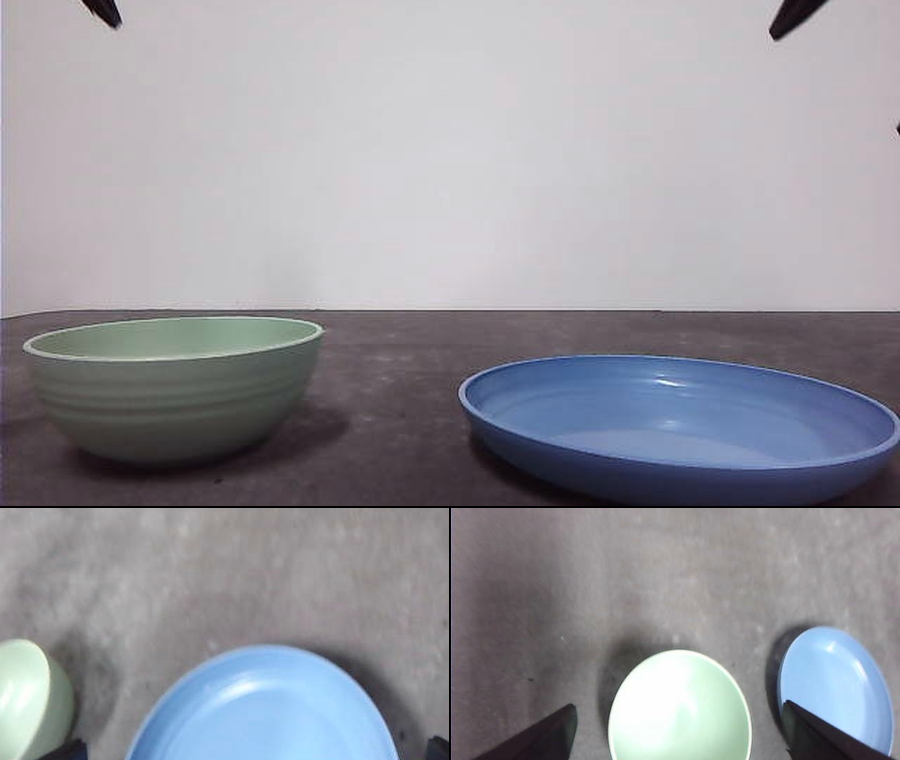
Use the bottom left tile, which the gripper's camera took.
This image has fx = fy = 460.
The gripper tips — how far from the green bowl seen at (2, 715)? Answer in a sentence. Right now, the green bowl seen at (2, 715) is 431 mm from the gripper tips.
